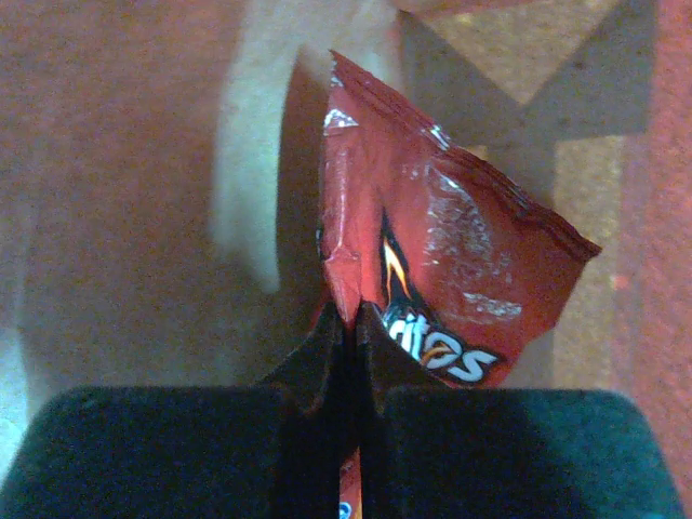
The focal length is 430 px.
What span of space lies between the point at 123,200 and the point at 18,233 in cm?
2.7

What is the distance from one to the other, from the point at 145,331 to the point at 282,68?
0.380ft

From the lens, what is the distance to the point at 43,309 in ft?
0.35

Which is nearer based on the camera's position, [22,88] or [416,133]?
[22,88]

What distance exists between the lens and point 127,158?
0.407ft

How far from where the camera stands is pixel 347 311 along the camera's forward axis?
0.13m

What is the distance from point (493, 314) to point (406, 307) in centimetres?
5.1

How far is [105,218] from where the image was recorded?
119 millimetres

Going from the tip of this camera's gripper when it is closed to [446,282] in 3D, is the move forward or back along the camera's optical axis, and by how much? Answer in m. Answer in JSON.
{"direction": "forward", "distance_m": 0.026}

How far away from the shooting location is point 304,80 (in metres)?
0.18

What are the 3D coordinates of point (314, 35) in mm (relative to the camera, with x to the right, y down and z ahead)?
(-17, -103, 189)

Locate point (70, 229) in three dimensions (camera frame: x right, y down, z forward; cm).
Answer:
(-7.5, -0.9, 11.2)

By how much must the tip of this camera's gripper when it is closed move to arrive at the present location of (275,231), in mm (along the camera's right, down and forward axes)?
(-30, -29, 20)

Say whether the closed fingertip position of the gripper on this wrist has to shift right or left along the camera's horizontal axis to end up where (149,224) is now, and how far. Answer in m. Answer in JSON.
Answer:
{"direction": "left", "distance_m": 0.061}

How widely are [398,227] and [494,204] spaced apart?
0.188ft

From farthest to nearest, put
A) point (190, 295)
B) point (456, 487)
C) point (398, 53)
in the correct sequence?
point (398, 53)
point (190, 295)
point (456, 487)

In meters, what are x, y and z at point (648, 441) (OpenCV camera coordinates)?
(0.022, 0.013, 0.032)

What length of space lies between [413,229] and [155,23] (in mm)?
111

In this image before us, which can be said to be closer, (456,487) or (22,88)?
(456,487)

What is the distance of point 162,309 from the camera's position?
13.2 centimetres

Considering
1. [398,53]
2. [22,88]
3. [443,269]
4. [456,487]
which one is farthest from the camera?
[398,53]

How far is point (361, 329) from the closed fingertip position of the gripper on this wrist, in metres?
0.03

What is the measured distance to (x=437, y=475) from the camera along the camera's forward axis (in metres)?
0.03

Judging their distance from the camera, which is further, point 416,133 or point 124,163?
point 416,133

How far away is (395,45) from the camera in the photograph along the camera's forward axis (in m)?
0.24

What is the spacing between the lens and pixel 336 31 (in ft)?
0.66

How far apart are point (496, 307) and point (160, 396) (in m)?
0.17
